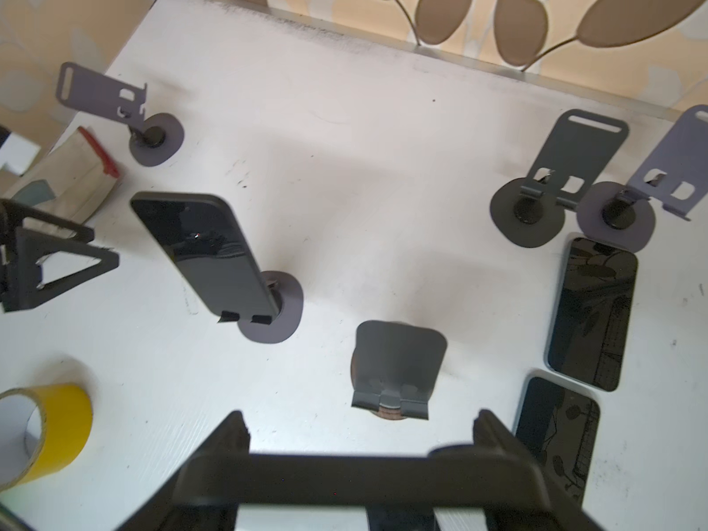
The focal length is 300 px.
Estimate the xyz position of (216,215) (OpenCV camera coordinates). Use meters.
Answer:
(-0.095, -0.032, 0.206)

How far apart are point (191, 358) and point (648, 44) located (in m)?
0.649

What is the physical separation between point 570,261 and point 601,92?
25.6 cm

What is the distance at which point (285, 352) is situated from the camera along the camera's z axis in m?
0.353

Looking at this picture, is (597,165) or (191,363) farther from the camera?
(191,363)

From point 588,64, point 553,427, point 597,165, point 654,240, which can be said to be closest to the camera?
point 597,165

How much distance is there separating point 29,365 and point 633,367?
0.706 metres

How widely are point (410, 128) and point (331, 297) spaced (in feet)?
0.796

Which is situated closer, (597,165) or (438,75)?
(597,165)

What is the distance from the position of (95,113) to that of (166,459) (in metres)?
0.390

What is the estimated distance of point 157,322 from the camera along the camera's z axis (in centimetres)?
38.0

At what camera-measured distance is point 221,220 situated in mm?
210

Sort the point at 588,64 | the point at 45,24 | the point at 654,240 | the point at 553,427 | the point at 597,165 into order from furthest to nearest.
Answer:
the point at 45,24 → the point at 588,64 → the point at 654,240 → the point at 553,427 → the point at 597,165

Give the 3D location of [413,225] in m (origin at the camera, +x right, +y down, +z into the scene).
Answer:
(0.076, -0.047, 0.372)

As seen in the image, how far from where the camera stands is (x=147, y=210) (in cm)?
21.1

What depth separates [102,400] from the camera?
1.197ft

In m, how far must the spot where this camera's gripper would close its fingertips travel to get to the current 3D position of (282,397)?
0.274

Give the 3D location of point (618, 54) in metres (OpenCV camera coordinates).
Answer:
(0.334, -0.250, 0.360)

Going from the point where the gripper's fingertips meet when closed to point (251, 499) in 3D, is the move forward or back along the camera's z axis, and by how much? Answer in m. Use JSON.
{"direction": "back", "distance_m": 0.039}

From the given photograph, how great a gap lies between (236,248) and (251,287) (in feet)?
0.157

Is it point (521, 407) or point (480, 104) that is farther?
point (480, 104)

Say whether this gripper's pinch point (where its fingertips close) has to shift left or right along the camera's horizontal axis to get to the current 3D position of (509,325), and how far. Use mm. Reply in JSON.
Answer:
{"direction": "right", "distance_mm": 173}

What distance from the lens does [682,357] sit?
304 millimetres

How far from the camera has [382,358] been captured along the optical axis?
23.2 centimetres

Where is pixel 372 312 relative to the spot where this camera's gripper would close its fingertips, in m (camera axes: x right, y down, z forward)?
(0.021, 0.003, 0.256)

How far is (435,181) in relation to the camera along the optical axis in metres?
0.382

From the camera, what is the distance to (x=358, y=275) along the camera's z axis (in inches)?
14.34
